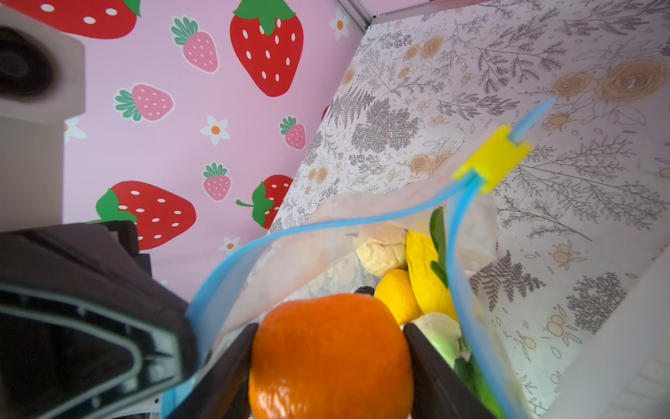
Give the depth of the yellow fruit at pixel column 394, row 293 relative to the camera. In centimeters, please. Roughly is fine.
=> I'd estimate 27 cm.
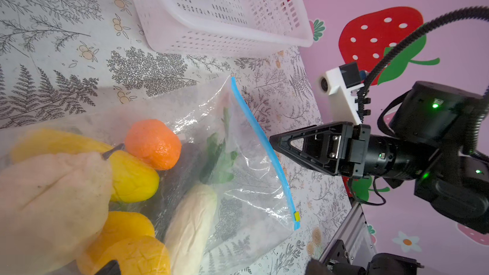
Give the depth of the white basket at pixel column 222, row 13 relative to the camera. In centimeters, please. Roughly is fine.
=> I'd estimate 40 cm.
